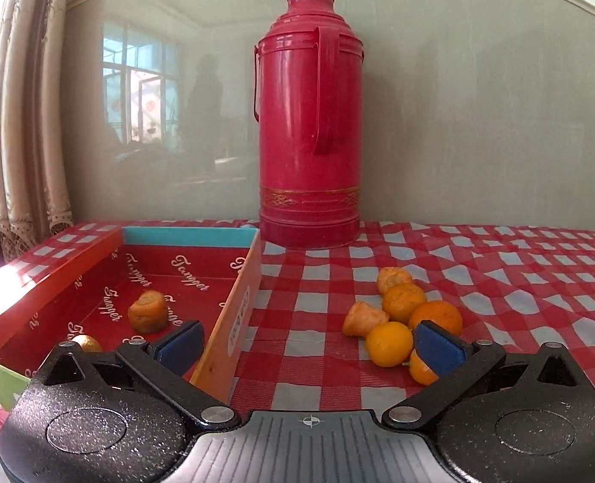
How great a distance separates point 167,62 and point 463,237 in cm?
60.2

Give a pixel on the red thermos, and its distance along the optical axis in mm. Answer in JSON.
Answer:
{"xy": [310, 122], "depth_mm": 362}

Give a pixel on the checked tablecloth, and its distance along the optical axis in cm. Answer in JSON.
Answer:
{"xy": [504, 284], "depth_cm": 29.5}

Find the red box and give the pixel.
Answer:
(244, 292)

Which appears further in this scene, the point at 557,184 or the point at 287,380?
the point at 557,184

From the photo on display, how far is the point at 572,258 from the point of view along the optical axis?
0.358m

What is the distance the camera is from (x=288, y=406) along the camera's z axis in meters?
0.176

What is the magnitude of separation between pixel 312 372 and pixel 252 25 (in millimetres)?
542

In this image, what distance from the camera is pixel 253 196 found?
1.845ft

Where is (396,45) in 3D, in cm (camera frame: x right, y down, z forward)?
(16.4, -33.6, 45.0)

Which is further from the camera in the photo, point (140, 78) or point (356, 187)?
point (140, 78)

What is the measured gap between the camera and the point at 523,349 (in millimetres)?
201

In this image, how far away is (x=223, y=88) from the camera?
1.661 feet

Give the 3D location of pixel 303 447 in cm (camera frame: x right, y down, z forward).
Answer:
(0.1, 3.9, 5.1)

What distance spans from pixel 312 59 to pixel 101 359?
36.3 cm

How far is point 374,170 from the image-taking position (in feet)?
1.727

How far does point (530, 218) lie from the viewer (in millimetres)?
512

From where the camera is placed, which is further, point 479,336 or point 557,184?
point 557,184

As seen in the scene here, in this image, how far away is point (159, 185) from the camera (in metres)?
0.575

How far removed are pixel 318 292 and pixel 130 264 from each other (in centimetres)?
21.6
